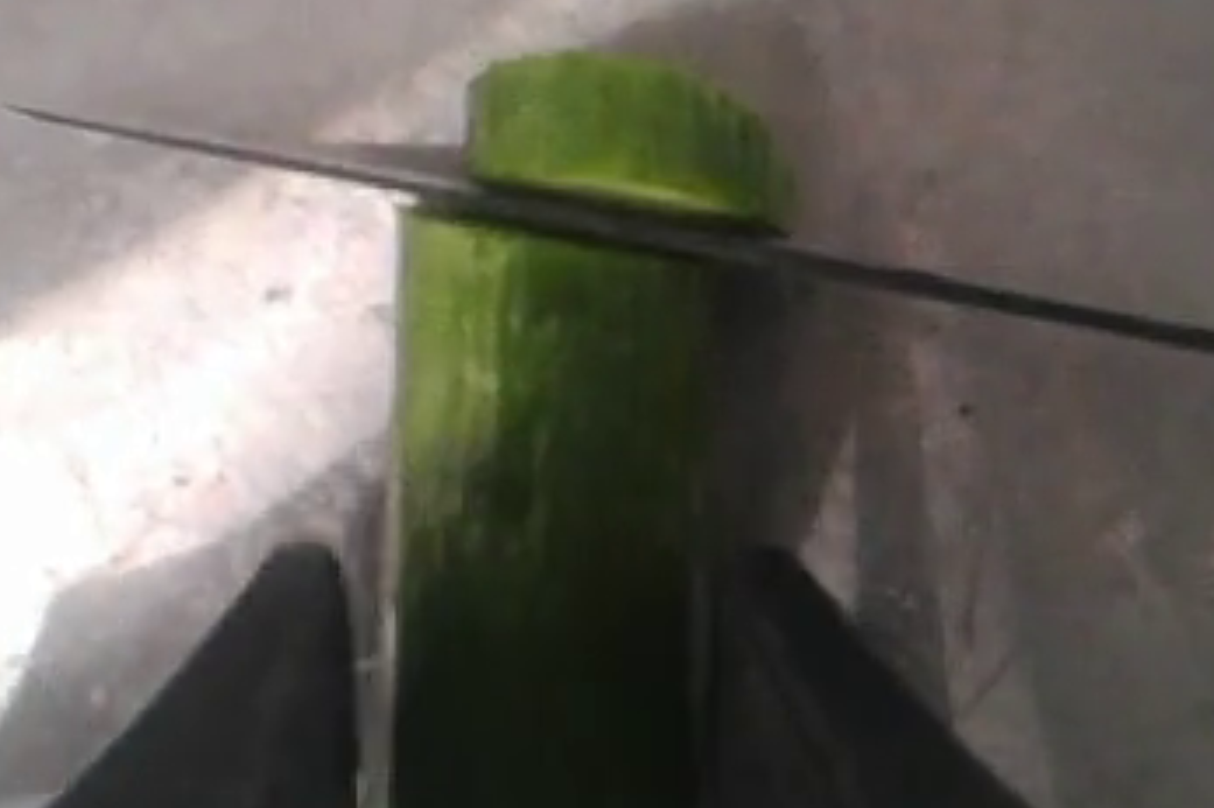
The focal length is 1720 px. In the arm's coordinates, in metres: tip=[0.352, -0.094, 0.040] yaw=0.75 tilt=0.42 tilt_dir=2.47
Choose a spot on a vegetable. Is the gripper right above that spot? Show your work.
Vegetable: at (547, 540)
Where the gripper would land: (529, 672)
Offset right in the image: about 0.002 m
Offset up in the image: about 0.010 m
Image right, in the arm's axes = (cos(yaw), sin(yaw)) = (cos(0.75), sin(0.75)) = (0.732, 0.682)
Image up, in the arm's axes = (-sin(yaw), cos(yaw)) = (-0.682, 0.732)
Move = offset right * image right + offset up * image up = 0.002 * (0.732, 0.682) + 0.010 * (-0.682, 0.732) = (-0.005, 0.009) m
New position = tip + move = (0.352, -0.094) + (-0.005, 0.009) = (0.347, -0.085) m
Distance to move = sqrt((-0.005)^2 + 0.009^2) = 0.010 m
Lined up (within 0.02 m)? 0.010 < 0.02, so yes
